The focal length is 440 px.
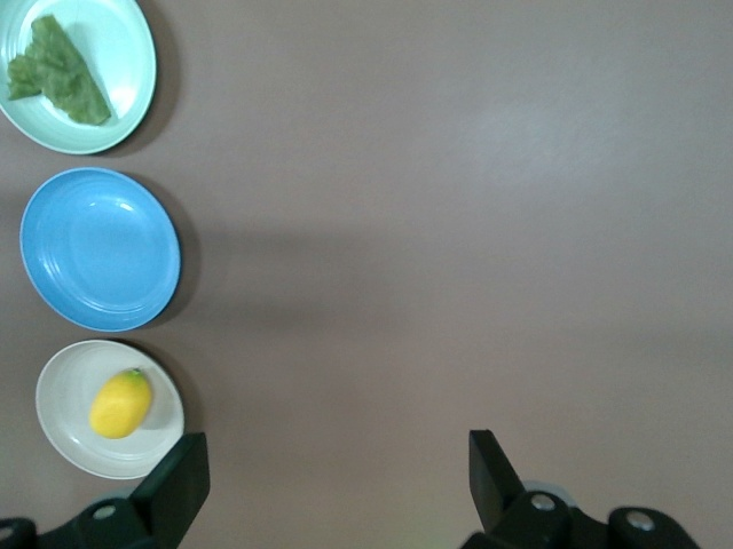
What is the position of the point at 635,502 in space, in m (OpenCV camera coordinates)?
(0.339, 0.290, 0.560)

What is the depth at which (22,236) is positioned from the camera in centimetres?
52.7

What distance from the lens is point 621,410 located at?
1.754 feet

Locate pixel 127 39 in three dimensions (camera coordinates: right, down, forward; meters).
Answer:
(-0.262, -0.258, 0.476)

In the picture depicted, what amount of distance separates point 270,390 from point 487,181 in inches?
14.60

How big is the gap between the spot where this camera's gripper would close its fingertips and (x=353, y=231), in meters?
0.370

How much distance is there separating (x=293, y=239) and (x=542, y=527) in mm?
459

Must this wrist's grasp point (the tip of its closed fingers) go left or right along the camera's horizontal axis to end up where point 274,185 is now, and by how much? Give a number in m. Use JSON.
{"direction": "left", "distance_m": 0.099}

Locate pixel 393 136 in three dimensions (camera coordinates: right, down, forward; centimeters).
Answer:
(2.6, -15.4, 48.9)

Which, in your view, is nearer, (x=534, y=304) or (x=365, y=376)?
(x=534, y=304)

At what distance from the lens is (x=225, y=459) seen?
0.602 meters

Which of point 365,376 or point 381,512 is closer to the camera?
point 365,376

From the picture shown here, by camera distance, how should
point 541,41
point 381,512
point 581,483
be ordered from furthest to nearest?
1. point 381,512
2. point 581,483
3. point 541,41

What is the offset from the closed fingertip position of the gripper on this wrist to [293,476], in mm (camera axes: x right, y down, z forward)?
(-92, 212, 433)

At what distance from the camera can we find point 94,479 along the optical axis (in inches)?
24.82

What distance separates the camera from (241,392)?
0.577m

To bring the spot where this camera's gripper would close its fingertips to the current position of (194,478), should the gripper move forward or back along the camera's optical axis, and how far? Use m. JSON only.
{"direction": "back", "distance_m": 0.027}

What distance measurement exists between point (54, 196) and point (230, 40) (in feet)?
0.916

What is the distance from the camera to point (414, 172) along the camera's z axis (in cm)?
49.5

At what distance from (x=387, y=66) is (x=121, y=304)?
0.429 meters

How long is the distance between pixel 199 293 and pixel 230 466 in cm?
24.5

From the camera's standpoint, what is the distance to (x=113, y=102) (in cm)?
49.4

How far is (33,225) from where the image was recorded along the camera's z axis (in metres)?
0.529

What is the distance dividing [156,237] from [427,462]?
44.2 centimetres

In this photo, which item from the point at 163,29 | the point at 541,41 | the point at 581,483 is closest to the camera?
the point at 541,41

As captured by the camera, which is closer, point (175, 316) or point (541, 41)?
point (541, 41)

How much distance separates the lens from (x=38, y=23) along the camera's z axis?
474 mm
